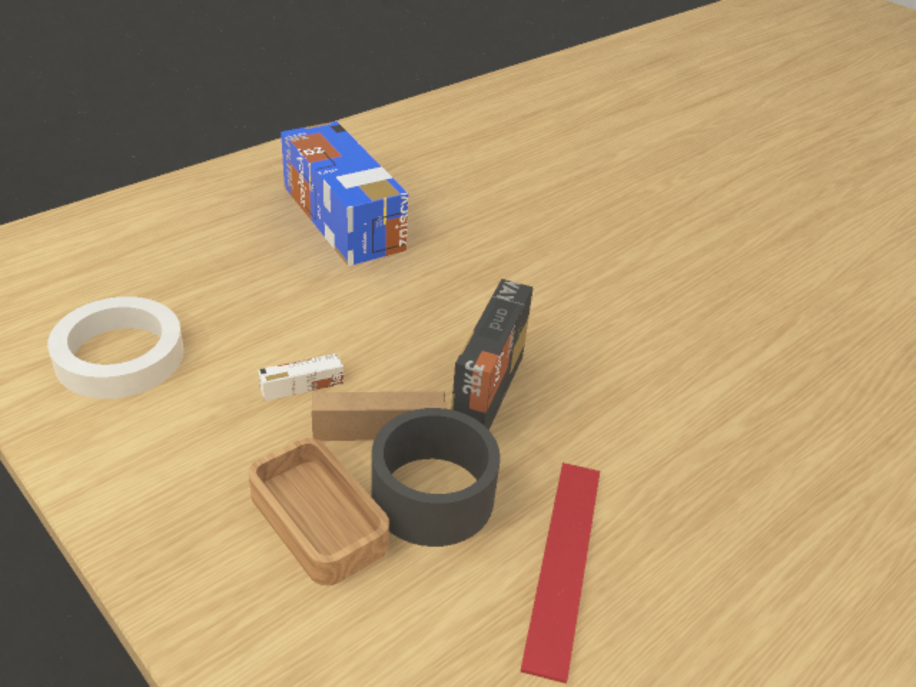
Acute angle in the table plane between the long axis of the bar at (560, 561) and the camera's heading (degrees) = 10 deg
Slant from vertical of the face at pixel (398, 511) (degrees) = 0 deg
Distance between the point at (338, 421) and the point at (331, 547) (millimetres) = 108 mm
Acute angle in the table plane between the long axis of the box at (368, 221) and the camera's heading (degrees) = 34 deg
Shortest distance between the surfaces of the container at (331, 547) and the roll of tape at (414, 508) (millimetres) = 4 mm
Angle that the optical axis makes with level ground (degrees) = 40 deg
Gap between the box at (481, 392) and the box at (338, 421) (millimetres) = 4 mm
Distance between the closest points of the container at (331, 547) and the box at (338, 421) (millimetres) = 21 mm
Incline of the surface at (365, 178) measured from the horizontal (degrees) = 0 deg
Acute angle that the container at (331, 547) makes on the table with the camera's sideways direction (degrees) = 52 deg
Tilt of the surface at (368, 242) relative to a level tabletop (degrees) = 90 deg
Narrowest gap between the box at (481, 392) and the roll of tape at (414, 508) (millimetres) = 17 mm
